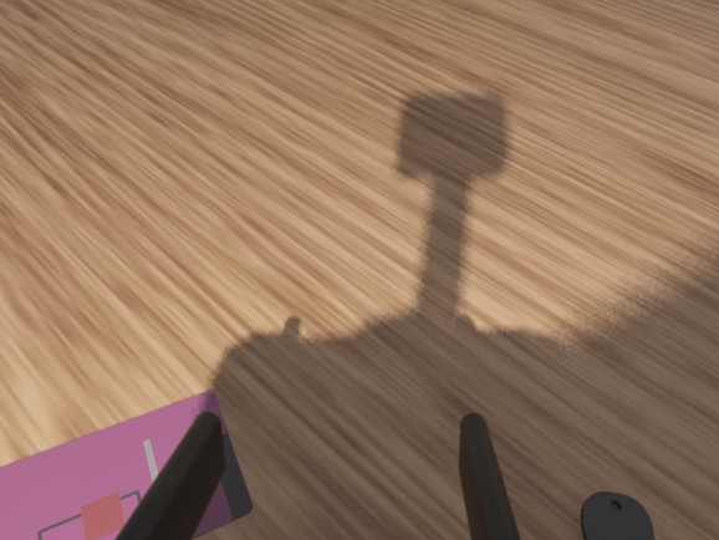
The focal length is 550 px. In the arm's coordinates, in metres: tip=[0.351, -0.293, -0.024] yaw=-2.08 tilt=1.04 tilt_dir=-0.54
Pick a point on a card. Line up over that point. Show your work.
Card: pixel (97, 497)
Spot straight below the gripper: (345, 527)
Gap right in the picture: about -0.086 m
Gap up in the picture: about 0.008 m
Picture right, in the arm's axes = (cos(yaw), sin(yaw)) = (cos(-2.08), sin(-2.08)) = (-0.487, -0.873)
Picture up, in the arm's axes = (-sin(yaw), cos(yaw)) = (0.873, -0.487)
Move = gap right * picture right + gap up * picture up = -0.086 * (-0.487, -0.873) + 0.008 * (0.873, -0.487) = (0.049, 0.071) m
Target = tip + move = (0.351, -0.293) + (0.049, 0.071) = (0.400, -0.222) m
Distance to move = sqrt(0.049^2 + 0.071^2) = 0.086 m
Lined up before moving (within 0.02 m)? 0.086 >= 0.02, so no
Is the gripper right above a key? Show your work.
Key: pixel (618, 536)
Spot straight below the gripper: (345, 527)
Gap right in the picture: about 0.095 m
Gap up in the picture: about -0.002 m
Picture right, in the arm's axes = (cos(yaw), sin(yaw)) = (cos(-2.08), sin(-2.08)) = (-0.487, -0.873)
Picture up, in the arm's axes = (-sin(yaw), cos(yaw)) = (0.873, -0.487)
Move = gap right * picture right + gap up * picture up = 0.095 * (-0.487, -0.873) + (-0.002) * (0.873, -0.487) = (-0.048, -0.082) m
Target = tip + move = (0.351, -0.293) + (-0.048, -0.082) = (0.303, -0.375) m
Distance to move = sqrt((-0.048)^2 + (-0.082)^2) = 0.095 m
Lined up (within 0.02 m)? 0.095 >= 0.02, so no
